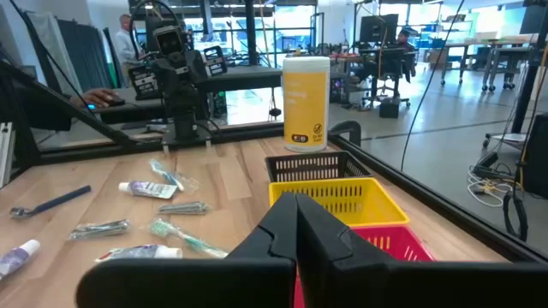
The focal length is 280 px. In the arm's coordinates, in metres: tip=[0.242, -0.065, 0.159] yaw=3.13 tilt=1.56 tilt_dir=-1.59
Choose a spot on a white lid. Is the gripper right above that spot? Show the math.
White lid: at (31, 246)
Spot straight below the gripper: below the image
Offset right in the image ≈ -0.318 m
Offset up in the image ≈ 0.186 m
Image right, in the arm's axes = (cos(yaw), sin(yaw)) = (cos(3.13), sin(3.13)) = (-1.000, 0.012)
Image up, in the arm's axes = (-sin(yaw), cos(yaw)) = (-0.012, -1.000)
Move = offset right × image right + offset up × image up = -0.318 × (-1.000, 0.012) + 0.186 × (-0.012, -1.000) = (0.316, -0.190) m
Goal = tip + move = (0.242, -0.065) + (0.316, -0.190) = (0.558, -0.255) m
Length of the move = √(0.316² + (-0.190)²) = 0.369 m
Lined up (within 0.02 m)? 0.369 ≥ 0.02, so no
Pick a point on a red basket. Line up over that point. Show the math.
Red basket: at (395, 239)
Spot straight below the gripper: below the image
Offset right in the image ≈ 0.115 m
Offset up in the image ≈ 0.147 m
Image right, in the arm's axes = (cos(yaw), sin(yaw)) = (cos(3.13), sin(3.13)) = (-1.000, 0.012)
Image up, in the arm's axes = (-sin(yaw), cos(yaw)) = (-0.012, -1.000)
Move = offset right × image right + offset up × image up = 0.115 × (-1.000, 0.012) + 0.147 × (-0.012, -1.000) = (-0.117, -0.146) m
Goal = tip + move = (0.242, -0.065) + (-0.117, -0.146) = (0.125, -0.211) m
Length of the move = √((-0.117)² + (-0.146)²) = 0.187 m
Lined up before the move (within 0.02 m)? 0.187 ≥ 0.02, so no
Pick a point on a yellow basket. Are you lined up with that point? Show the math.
Yellow basket: at (354, 198)
Spot straight below the gripper: below the image
Offset right in the image ≈ 0.105 m
Offset up in the image ≈ 0.260 m
Image right, in the arm's axes = (cos(yaw), sin(yaw)) = (cos(3.13), sin(3.13)) = (-1.000, 0.012)
Image up, in the arm's axes = (-sin(yaw), cos(yaw)) = (-0.012, -1.000)
Move = offset right × image right + offset up × image up = 0.105 × (-1.000, 0.012) + 0.260 × (-0.012, -1.000) = (-0.108, -0.259) m
Goal = tip + move = (0.242, -0.065) + (-0.108, -0.259) = (0.134, -0.324) m
Length of the move = √((-0.108)² + (-0.259)²) = 0.281 m
Lined up (within 0.02 m)? 0.281 ≥ 0.02, so no
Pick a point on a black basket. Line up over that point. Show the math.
Black basket: at (331, 165)
Spot straight below the gripper: below the image
Offset right in the image ≈ 0.096 m
Offset up in the image ≈ 0.382 m
Image right, in the arm's axes = (cos(yaw), sin(yaw)) = (cos(3.13), sin(3.13)) = (-1.000, 0.012)
Image up, in the arm's axes = (-sin(yaw), cos(yaw)) = (-0.012, -1.000)
Move = offset right × image right + offset up × image up = 0.096 × (-1.000, 0.012) + 0.382 × (-0.012, -1.000) = (-0.101, -0.381) m
Goal = tip + move = (0.242, -0.065) + (-0.101, -0.381) = (0.141, -0.446) m
Length of the move = √((-0.101)² + (-0.381)²) = 0.394 m
Lined up before the move (within 0.02 m)? 0.394 ≥ 0.02, so no
